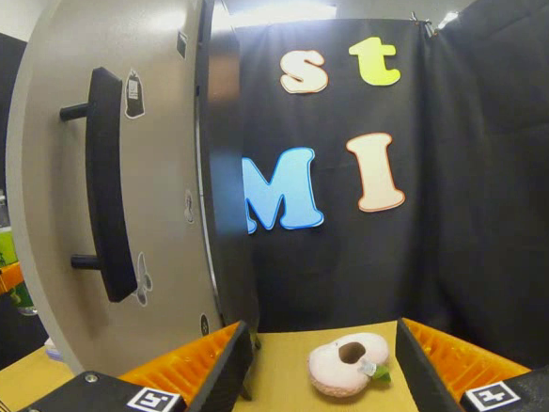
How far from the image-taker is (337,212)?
3.126ft

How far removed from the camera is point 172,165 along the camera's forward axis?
345 millimetres

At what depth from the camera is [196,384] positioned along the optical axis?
9.7 centimetres

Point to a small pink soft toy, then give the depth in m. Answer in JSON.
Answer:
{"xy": [347, 363], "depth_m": 0.532}

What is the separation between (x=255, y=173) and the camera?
992mm

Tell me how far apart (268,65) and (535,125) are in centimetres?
93.8

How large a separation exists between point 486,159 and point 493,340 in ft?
1.98

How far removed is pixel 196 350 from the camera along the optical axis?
120 mm

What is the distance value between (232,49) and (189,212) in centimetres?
46.0

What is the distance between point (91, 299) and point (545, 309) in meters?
0.84

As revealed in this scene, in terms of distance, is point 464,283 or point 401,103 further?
point 401,103

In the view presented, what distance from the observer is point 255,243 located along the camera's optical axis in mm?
983

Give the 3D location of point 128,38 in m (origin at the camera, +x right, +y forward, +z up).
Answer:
(-0.144, 0.214, 0.170)

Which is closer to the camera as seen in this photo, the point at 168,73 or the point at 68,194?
the point at 68,194

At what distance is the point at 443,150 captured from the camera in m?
0.87

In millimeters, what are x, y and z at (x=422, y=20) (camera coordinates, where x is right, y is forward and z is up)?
(654, 1021, 985)

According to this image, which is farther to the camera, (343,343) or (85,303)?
(343,343)

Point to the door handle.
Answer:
(104, 183)

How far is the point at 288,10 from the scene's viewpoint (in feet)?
6.60
